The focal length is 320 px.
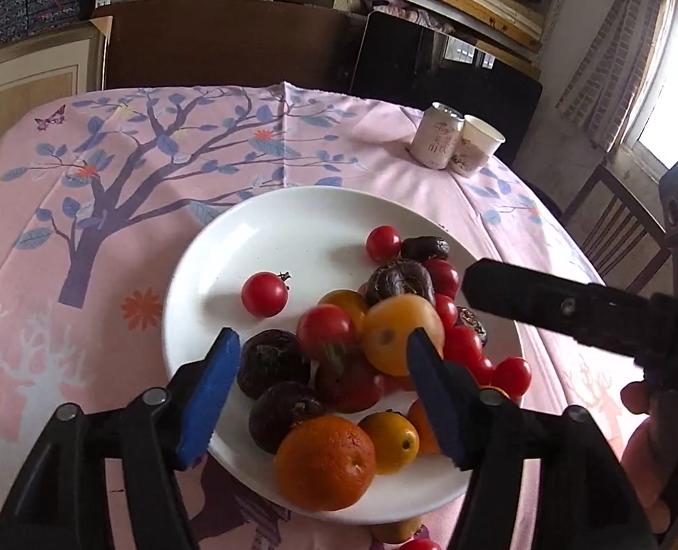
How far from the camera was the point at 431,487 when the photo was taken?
0.15 metres

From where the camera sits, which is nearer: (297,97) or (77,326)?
(77,326)

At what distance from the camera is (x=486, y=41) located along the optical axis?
1.06 meters

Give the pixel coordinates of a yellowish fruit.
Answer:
(398, 532)

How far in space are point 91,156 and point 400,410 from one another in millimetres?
407

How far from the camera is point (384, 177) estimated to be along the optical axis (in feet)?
1.29

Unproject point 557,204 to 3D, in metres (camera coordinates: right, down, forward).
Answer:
(1.075, -0.321, 1.277)

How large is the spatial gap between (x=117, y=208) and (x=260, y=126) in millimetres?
232

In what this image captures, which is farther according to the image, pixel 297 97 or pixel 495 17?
pixel 495 17

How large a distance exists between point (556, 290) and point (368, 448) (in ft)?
0.33

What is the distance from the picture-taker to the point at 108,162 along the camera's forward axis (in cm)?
27.5

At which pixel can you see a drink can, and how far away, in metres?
(437,136), 0.416 metres

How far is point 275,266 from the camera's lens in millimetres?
241

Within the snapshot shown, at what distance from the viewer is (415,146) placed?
44.8 cm

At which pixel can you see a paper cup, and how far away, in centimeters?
(479, 144), 42.3 centimeters

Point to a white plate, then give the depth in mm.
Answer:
[301,224], 264 mm

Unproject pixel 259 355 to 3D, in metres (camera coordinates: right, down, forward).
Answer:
(-0.042, 0.044, 0.166)

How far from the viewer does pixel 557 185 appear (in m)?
1.26

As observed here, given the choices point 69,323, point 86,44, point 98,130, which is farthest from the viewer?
point 86,44

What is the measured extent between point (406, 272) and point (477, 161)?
1.130ft

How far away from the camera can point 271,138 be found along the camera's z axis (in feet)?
1.26
